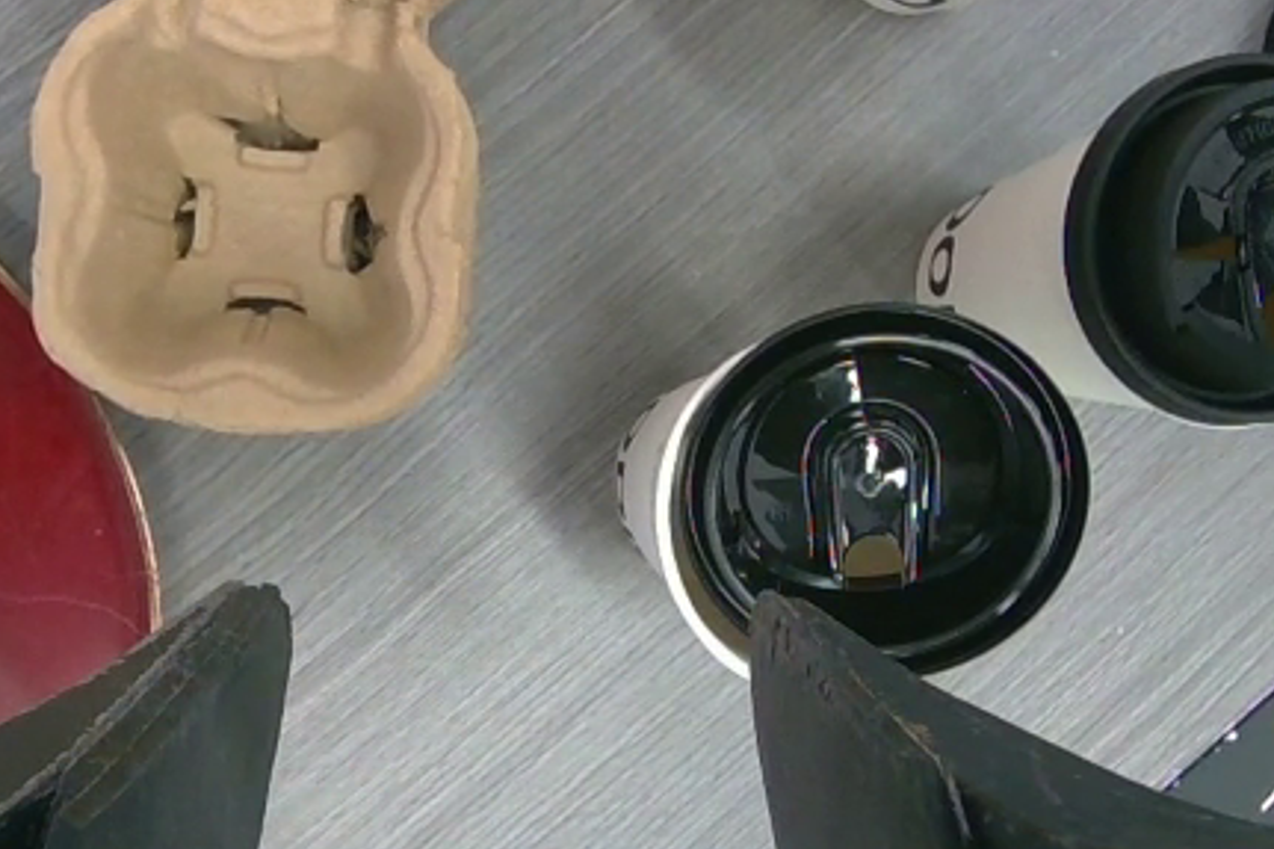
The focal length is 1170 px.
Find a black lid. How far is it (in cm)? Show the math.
Position in the image: (882, 462)
Edge pixels: (693, 431), (1080, 528)
Size in the image = sqrt((1080 - 693)**2 + (528 - 431)**2) = 399 px
Actual size ~ 8.8 cm
Depth = focal length * actual size / size in the image = 1170 * 8.8 / 399 = 25.8 cm
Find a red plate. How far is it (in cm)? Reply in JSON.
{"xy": [28, 581], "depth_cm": 34.5}
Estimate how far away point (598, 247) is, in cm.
37.1
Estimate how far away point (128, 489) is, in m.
0.33
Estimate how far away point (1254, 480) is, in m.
0.41
